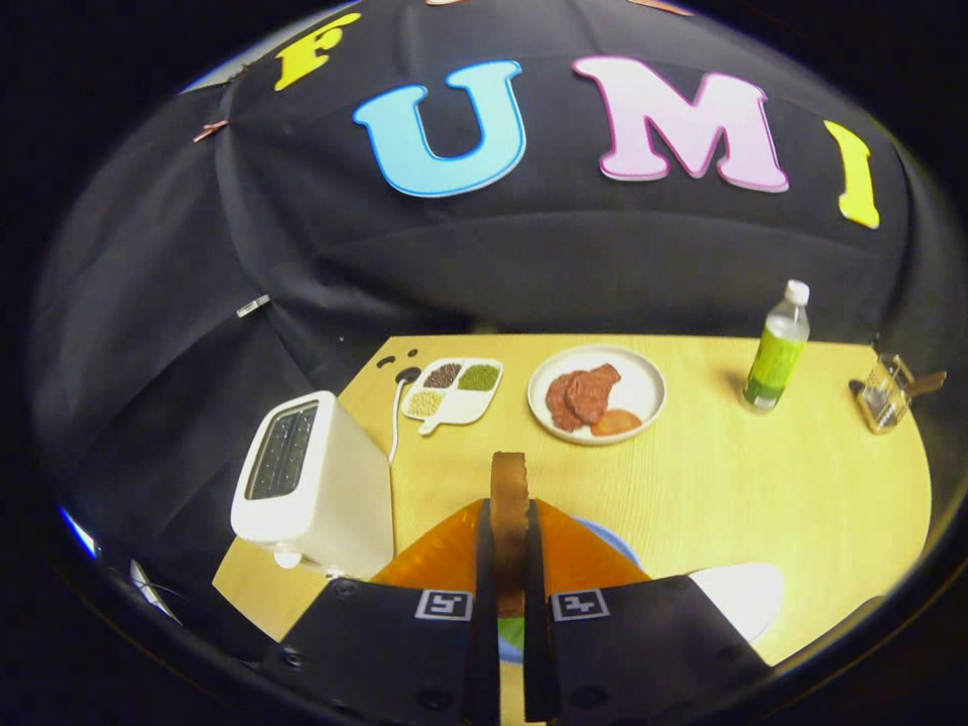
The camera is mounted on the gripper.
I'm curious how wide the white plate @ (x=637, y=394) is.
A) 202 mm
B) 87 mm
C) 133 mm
A) 202 mm
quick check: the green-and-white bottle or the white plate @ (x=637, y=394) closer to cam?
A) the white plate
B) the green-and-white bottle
B) the green-and-white bottle
